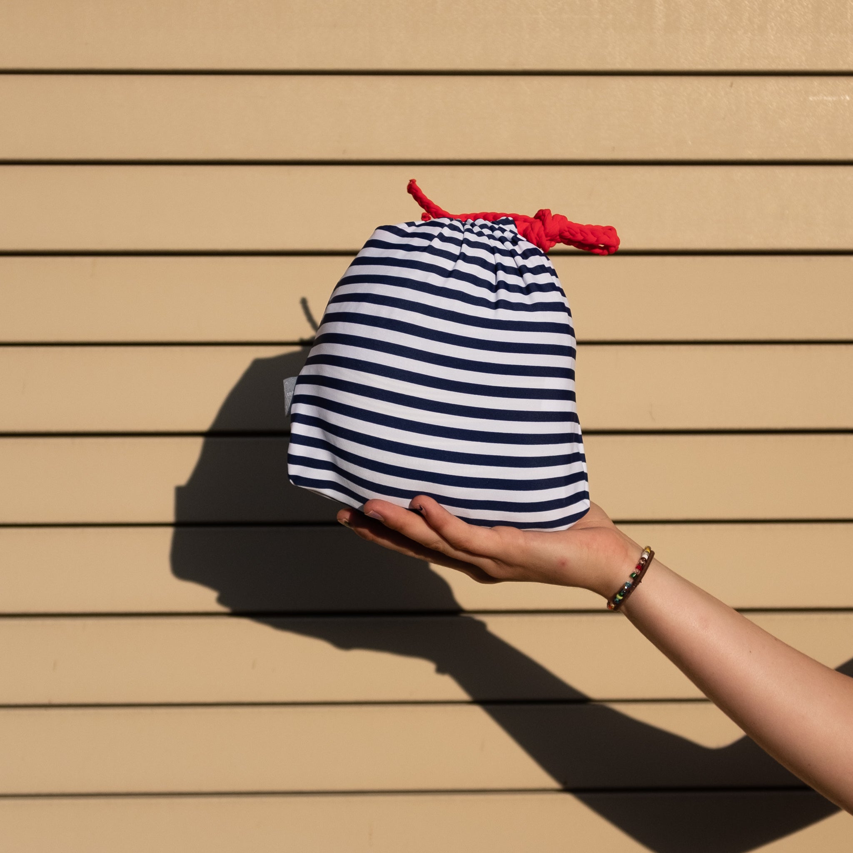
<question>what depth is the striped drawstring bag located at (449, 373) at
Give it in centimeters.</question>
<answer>Around 46.2 centimeters.</answer>
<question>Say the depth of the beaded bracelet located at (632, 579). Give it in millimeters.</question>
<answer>Around 496 millimeters.</answer>
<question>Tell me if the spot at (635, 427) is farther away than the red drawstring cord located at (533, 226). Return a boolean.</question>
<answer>True</answer>
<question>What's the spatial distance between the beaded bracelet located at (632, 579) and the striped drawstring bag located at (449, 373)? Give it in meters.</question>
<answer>Around 0.163 meters.</answer>
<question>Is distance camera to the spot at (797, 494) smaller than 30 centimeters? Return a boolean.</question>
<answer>False</answer>
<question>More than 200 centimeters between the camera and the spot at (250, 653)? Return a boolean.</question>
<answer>False</answer>
